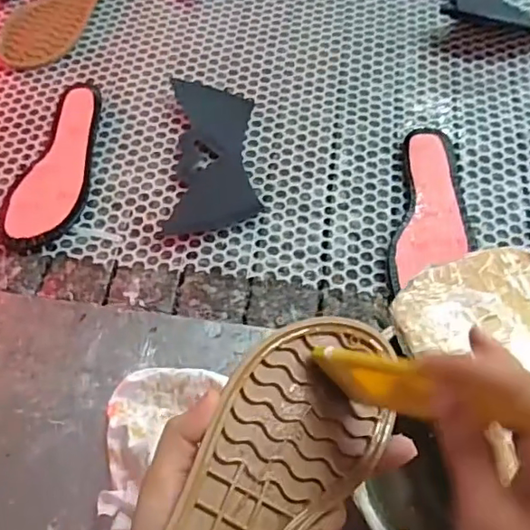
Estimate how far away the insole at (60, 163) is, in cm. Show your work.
Edge pixels: (98, 91), (11, 247)
Real span ~ 18.9 cm
Span in pixels = sqrt((98 - 11)**2 + (247 - 91)**2) = 179 px
Focal length ~ 560 px
Distance from the camera = focal length * real span / span in pixels = 560 * 18.9 / 179 = 59.1 cm
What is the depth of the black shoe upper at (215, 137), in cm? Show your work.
Edge pixels: (196, 81), (186, 236)
Real span ~ 16.7 cm
Span in pixels = sqrt((196 - 186)**2 + (236 - 81)**2) = 155 px
Distance from the camera = focal length * real span / span in pixels = 560 * 16.7 / 155 = 60.3 cm
